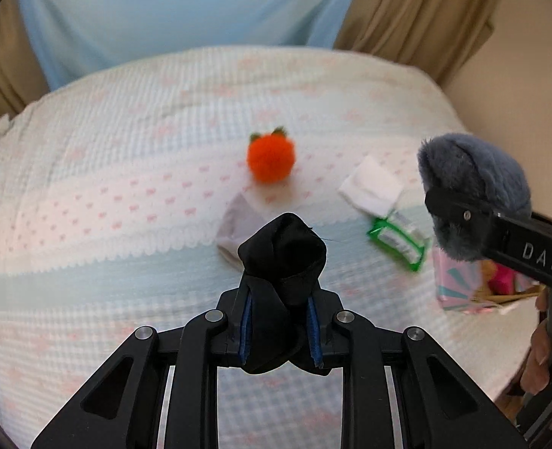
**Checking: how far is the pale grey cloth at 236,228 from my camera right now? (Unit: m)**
0.332

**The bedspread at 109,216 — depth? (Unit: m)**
0.305

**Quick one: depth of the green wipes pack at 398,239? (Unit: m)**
0.347

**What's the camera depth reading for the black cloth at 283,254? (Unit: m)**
0.109

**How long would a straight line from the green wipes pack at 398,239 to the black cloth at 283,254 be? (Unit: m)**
0.309

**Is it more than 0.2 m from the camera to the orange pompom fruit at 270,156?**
Yes.

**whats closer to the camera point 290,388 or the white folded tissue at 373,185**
point 290,388

